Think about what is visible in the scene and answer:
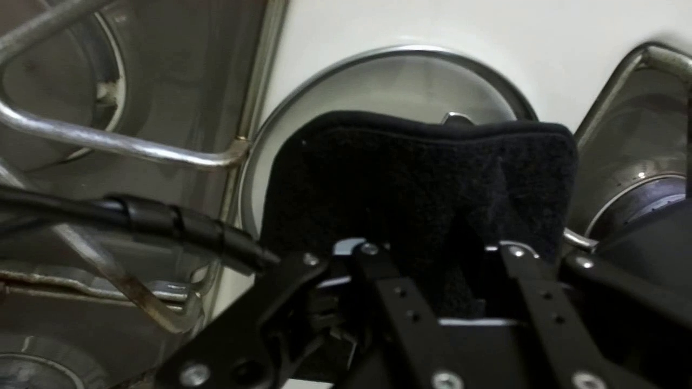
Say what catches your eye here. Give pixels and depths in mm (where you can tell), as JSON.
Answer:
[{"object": "glass lid", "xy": [398, 81]}, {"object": "black pot holder", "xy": [411, 167], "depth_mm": 149}]

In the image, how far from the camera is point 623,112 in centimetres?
22.8

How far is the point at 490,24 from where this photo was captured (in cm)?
18.6

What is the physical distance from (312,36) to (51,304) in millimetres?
228

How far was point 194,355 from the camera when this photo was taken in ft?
0.271

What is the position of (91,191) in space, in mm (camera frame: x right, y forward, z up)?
(-139, 214, 3)

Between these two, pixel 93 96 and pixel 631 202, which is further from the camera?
pixel 631 202

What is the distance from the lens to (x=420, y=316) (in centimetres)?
8.8

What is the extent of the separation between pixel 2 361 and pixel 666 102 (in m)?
0.436

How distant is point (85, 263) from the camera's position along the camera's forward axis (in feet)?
0.733

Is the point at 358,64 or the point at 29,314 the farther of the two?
the point at 29,314

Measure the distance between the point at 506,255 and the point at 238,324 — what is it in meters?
0.086

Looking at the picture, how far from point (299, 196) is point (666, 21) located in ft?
0.665

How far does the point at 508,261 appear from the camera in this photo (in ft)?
0.411

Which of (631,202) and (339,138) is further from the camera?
(631,202)

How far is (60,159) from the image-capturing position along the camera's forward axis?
7.22 inches

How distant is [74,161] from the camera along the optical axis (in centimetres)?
20.2

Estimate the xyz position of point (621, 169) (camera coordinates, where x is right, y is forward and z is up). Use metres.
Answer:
(0.177, 0.257, 0.017)
